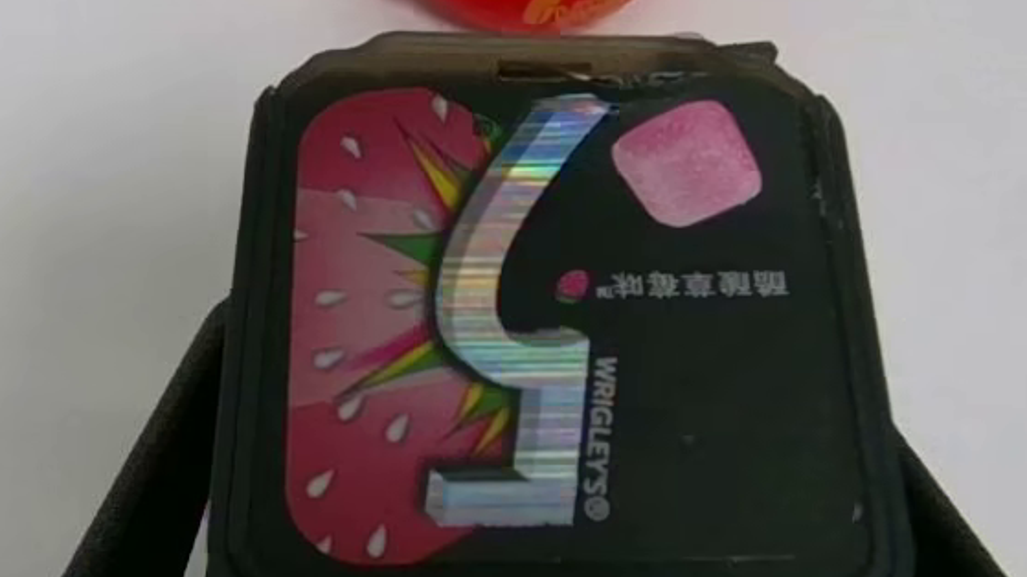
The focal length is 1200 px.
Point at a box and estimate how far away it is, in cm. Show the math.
Pixel: (559, 502)
Endpoints: (221, 410), (888, 420)
Size in pixels = √((888 - 221)² + (420 - 410)²) = 667 px
Actual size ≈ 4.6 cm
Distance = focal length · actual size / size in pixels = 1200 · 4.6 / 667 = 8.3 cm
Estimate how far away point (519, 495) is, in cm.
8.0
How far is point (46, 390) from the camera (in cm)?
16.6
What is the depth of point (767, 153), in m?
0.090
